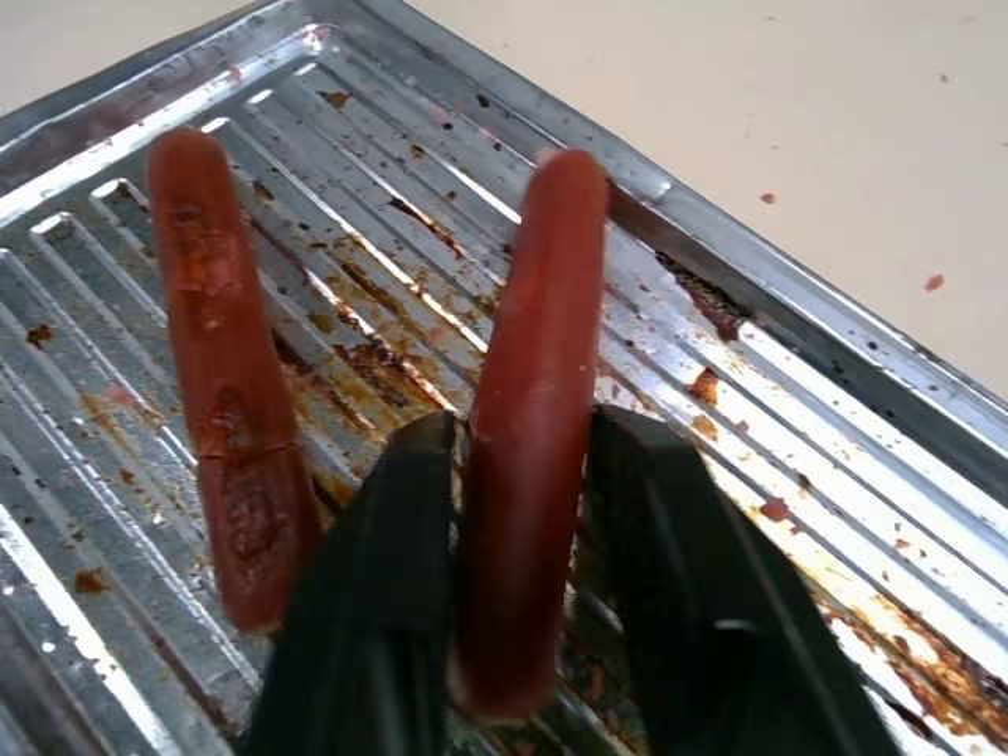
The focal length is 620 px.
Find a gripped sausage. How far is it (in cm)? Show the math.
Position in the image: (520, 427)
Edges: (498, 715), (559, 153)
Apparent size = sqrt((559 - 498)^2 + (715 - 153)^2) = 565 px
Physical size ≈ 9.2 cm
Depth = focal length * physical size / apparent size = 620 * 9.2 / 565 = 10.1 cm
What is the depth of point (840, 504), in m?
0.108
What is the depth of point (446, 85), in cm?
15.0
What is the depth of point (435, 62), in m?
0.152
